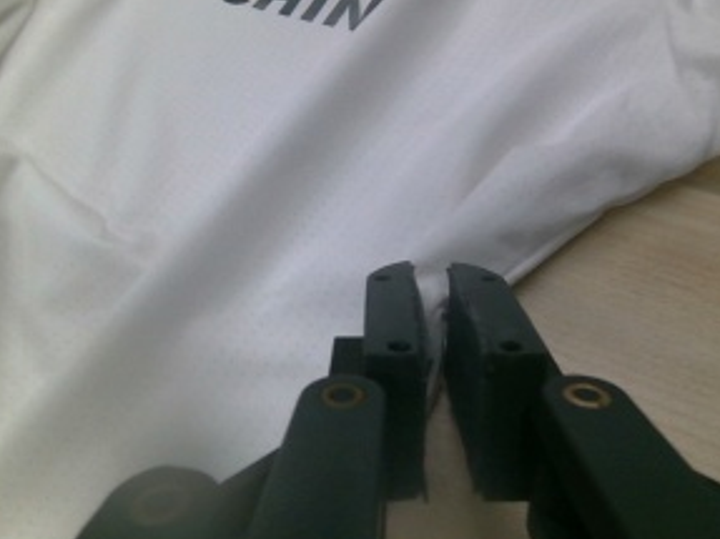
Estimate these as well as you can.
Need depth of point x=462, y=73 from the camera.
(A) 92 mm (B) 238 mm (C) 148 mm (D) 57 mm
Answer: (C) 148 mm
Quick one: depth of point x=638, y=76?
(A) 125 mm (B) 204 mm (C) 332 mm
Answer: (A) 125 mm
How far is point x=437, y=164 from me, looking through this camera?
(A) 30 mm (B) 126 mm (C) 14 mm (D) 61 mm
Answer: (B) 126 mm
